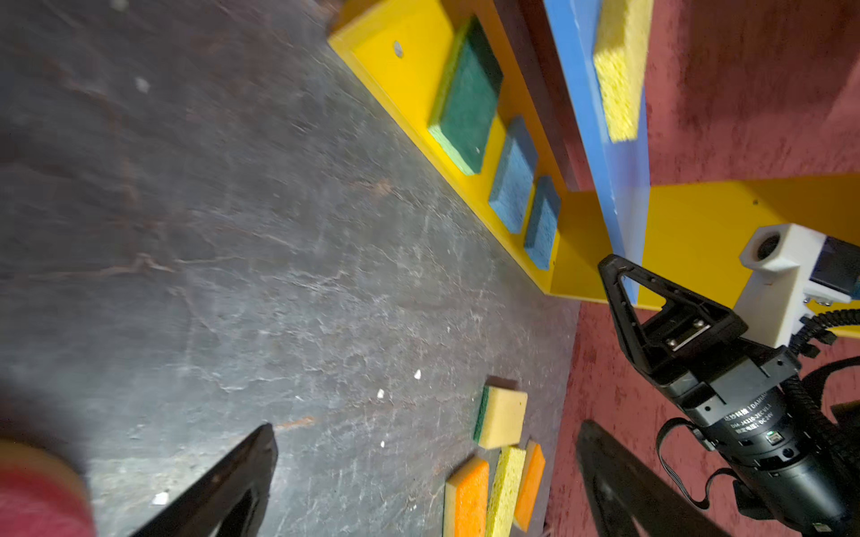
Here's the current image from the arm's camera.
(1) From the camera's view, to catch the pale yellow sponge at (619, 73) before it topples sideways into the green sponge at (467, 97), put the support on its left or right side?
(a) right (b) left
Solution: b
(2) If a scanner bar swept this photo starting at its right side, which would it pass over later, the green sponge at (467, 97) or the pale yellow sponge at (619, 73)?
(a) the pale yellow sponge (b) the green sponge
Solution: b
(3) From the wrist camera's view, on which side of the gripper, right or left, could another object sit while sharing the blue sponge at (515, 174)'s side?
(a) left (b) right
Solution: b
